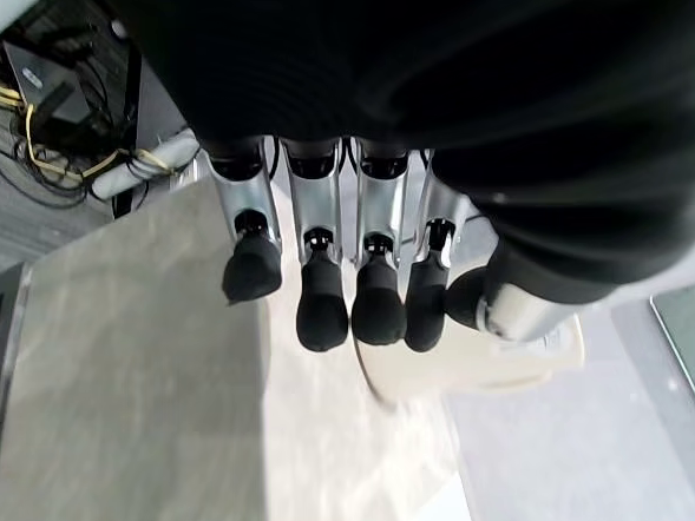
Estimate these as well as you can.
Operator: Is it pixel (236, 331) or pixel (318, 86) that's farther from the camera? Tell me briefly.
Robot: I think pixel (236, 331).
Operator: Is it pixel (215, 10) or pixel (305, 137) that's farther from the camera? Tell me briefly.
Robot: I think pixel (305, 137).
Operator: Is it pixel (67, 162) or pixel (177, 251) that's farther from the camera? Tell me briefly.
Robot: I think pixel (67, 162).
